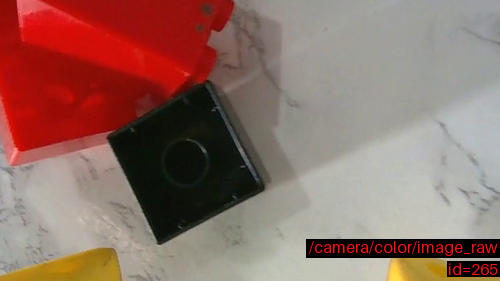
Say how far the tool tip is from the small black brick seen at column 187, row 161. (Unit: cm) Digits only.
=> 3.2
